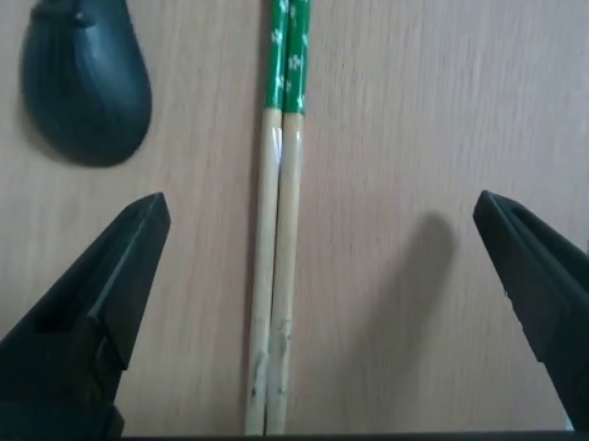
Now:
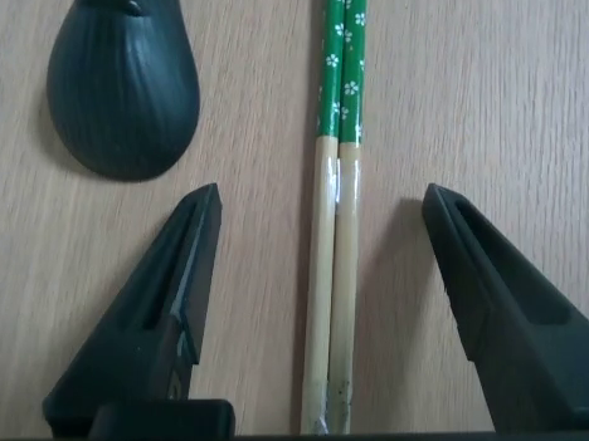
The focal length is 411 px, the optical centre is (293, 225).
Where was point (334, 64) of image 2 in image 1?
[278, 39]
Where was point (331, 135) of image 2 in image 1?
[275, 106]
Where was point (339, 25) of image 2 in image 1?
[283, 1]
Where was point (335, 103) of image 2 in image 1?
[279, 77]
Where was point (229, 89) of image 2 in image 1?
[188, 66]
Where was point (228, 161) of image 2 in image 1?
[188, 132]
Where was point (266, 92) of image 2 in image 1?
[221, 67]
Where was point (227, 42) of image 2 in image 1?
[185, 21]
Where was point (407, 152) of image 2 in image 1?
[349, 121]
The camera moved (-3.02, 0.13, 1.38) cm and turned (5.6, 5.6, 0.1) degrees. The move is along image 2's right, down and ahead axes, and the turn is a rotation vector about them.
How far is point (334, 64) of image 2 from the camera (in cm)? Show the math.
Match in image 1: (278, 39)
Lens distortion: small
With the camera's turn undone = (278, 39) rotated by (-5.6, -5.6, -0.1) degrees = (239, 84)
Shift in x = 239 - 334 = -95 px
Pixels from centre = 239 - 293 = -54 px
Depth = (focal length * move right - pixels from centre * move ahead) / shift = (411 * (-3.02) - (-54) * 1.38) / (-95) = (-1241.22 - (-74.52)) / (-95) = -1166.7 / (-95) = 12.3 cm
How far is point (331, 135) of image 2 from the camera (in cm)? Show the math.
Match in image 1: (275, 106)
Lens distortion: small
With the camera's turn undone = (275, 106) rotated by (-5.6, -5.6, -0.1) degrees = (235, 148)
Shift in x = 235 - 331 = -96 px
Pixels from centre = 235 - 293 = -58 px
Depth = (focal length * move right - pixels from centre * move ahead) / shift = (411 * (-3.02) - (-58) * 1.38) / (-96) = (-1241.22 - (-80.04)) / (-96) = -1161.18 / (-96) = 12.1 cm
